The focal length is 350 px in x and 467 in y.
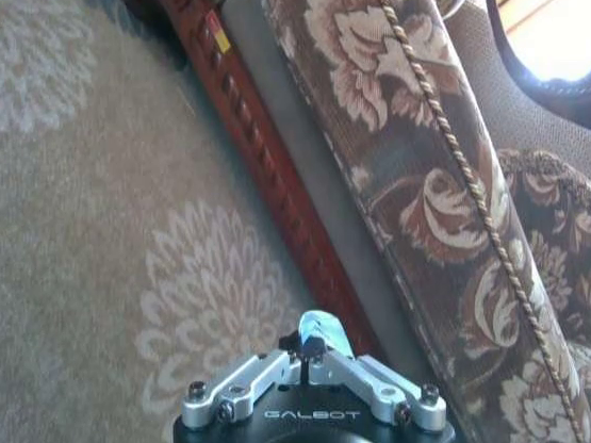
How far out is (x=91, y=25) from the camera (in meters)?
0.57

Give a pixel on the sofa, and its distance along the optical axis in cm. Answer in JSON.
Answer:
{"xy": [449, 184], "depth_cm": 55.4}

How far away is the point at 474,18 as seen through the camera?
4.173 ft

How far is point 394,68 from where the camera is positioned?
517 mm

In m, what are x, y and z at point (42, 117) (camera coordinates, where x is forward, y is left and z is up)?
(0.442, 0.334, 0.103)

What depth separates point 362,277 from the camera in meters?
0.72

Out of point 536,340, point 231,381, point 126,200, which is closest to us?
point 231,381

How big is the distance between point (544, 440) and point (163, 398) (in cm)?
68.9

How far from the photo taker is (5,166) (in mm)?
384

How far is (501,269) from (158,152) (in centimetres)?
60.5

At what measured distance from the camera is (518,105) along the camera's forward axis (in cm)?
135.7

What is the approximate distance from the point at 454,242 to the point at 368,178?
0.16m

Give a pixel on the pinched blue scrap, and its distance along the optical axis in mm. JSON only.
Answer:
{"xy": [313, 334], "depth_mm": 186}

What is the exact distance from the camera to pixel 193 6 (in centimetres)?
61.3

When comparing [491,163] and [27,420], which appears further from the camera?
[491,163]

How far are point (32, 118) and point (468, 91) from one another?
2.046 feet

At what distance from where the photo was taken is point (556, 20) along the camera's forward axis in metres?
1.81

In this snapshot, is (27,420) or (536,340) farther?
(536,340)

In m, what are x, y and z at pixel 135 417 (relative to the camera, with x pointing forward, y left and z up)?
(0.420, 0.200, -0.184)
